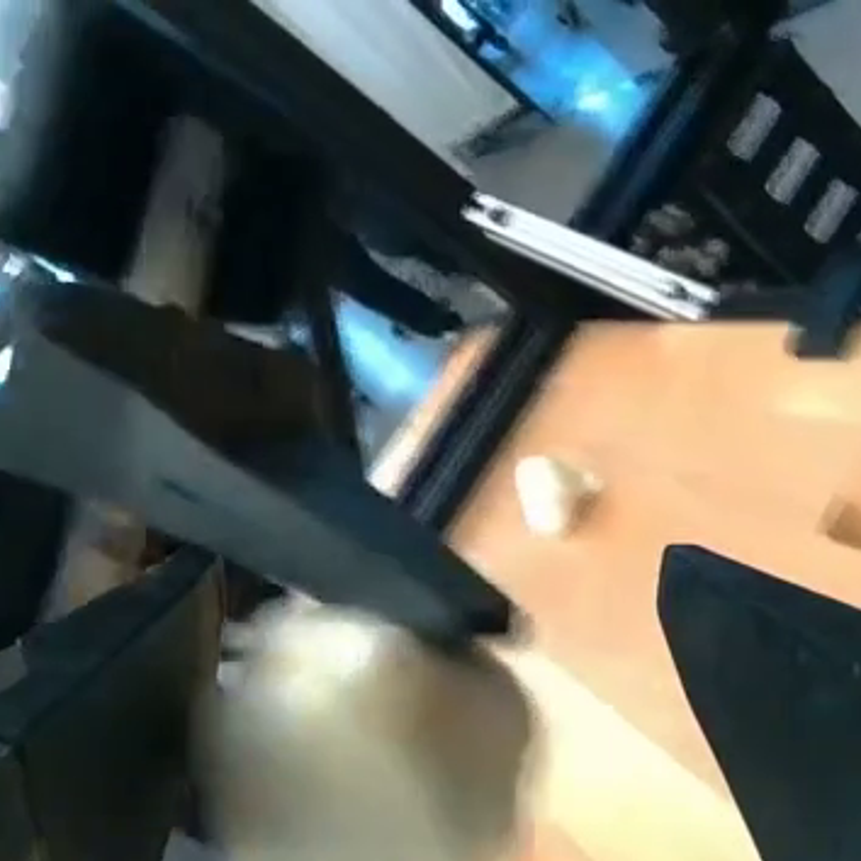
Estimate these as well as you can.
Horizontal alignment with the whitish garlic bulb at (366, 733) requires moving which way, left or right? Left.
